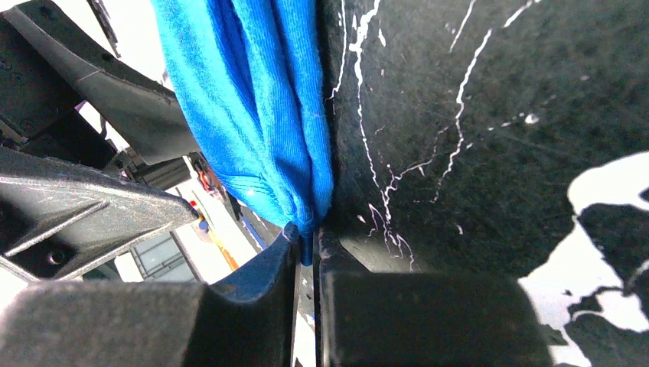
Operator: Report the distance the fabric at (239, 43) lies ahead of the fingertips along the gripper's heading. (Unit: millimetres) No need to be exact.
Robot: 13
Operator: Lateral shift needed to align the end effector with the fabric at (239, 43) in millimetres? No need to be exact. Count right as positive.
Robot: -17
